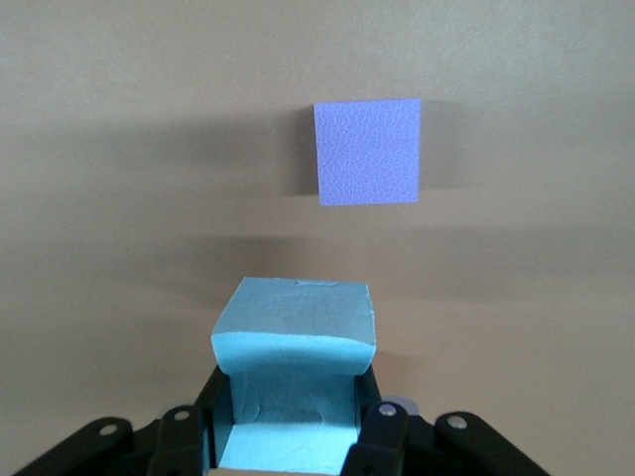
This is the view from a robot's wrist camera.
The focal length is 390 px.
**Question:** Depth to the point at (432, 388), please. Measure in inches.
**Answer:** 13.6

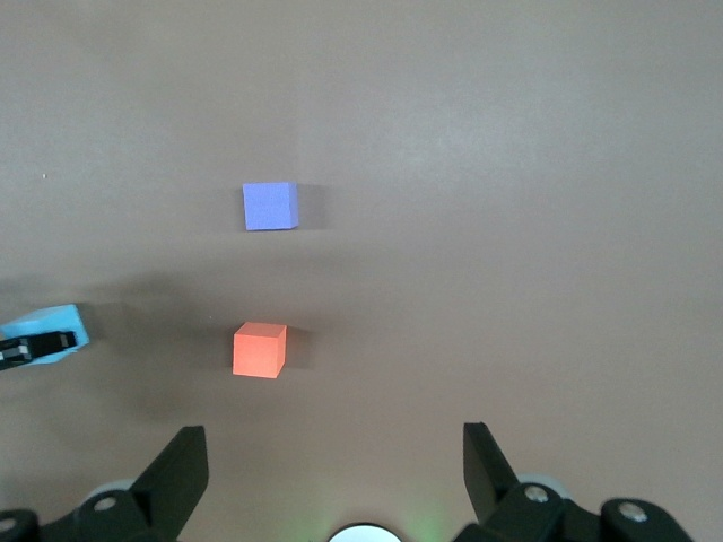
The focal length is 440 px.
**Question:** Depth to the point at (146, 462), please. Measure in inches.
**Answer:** 28.2

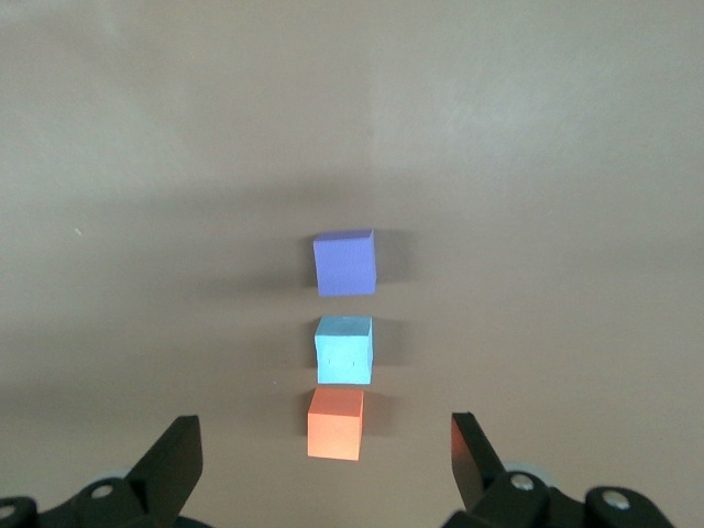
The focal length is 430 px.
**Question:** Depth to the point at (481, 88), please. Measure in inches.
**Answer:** 17.3

